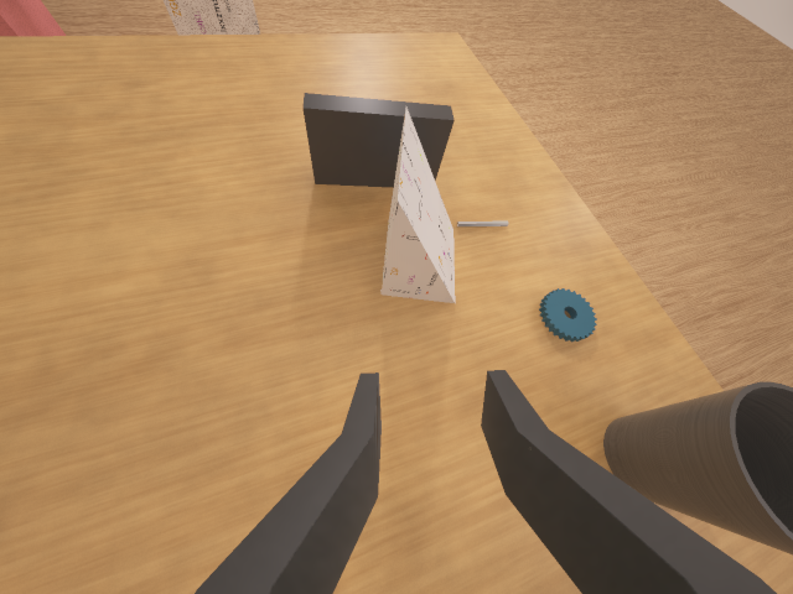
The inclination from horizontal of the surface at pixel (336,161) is 90 deg.
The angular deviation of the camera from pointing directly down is 27 deg.
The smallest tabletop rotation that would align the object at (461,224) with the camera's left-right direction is 7 deg.
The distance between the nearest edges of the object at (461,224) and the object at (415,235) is 0.6 cm.
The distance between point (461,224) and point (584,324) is 16.5 cm.
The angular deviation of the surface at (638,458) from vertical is 7 deg.
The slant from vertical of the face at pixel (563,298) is 90 deg.
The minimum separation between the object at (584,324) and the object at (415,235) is 9.0 cm.
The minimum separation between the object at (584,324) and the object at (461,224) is 9.3 cm.
